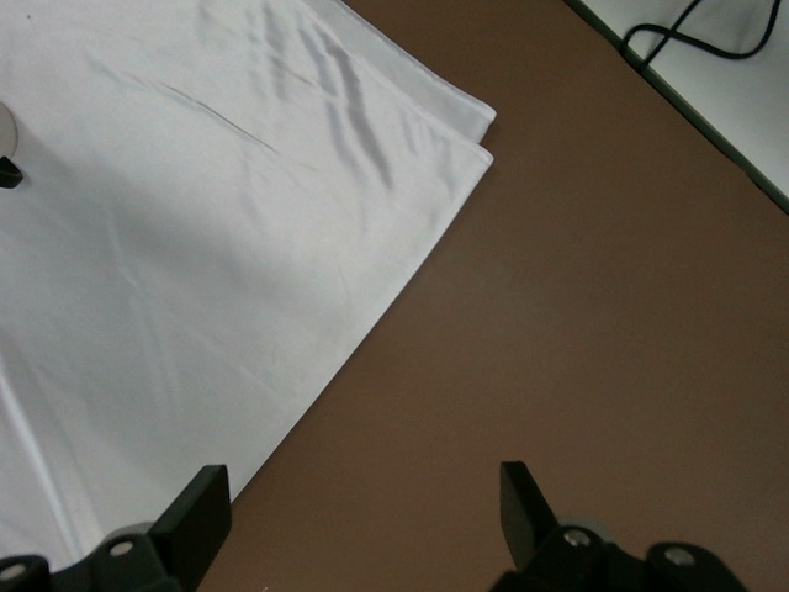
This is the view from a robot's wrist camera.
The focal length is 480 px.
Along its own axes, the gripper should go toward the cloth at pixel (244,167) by 5.7 inches left and 6.1 inches up.
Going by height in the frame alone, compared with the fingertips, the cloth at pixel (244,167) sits higher.
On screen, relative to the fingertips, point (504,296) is higher.
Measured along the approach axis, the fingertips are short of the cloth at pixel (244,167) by 13.9 inches.
